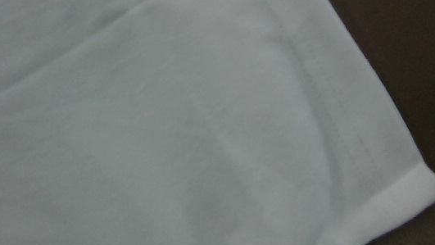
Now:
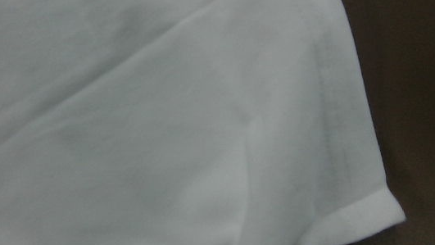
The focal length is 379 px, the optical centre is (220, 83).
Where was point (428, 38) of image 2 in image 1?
[404, 34]
